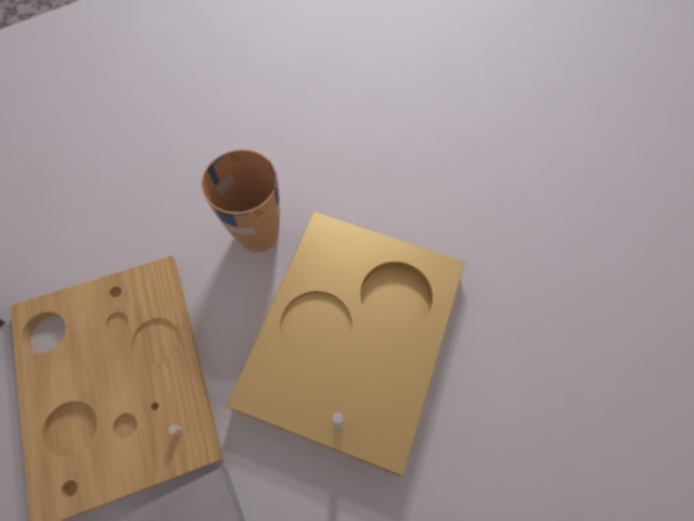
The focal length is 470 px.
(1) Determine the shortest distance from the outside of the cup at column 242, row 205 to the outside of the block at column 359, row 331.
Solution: 2.0 centimeters
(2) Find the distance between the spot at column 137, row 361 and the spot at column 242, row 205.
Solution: 14.3 centimeters
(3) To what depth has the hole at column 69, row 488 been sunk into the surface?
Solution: 0.7 centimeters
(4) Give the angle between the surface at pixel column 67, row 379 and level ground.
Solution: 0°
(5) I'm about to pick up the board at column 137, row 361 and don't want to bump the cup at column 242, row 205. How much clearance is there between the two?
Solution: 5.1 centimeters
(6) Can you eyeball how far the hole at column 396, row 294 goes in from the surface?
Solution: 1.2 centimeters
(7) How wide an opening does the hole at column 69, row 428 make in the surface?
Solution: 3.7 centimeters
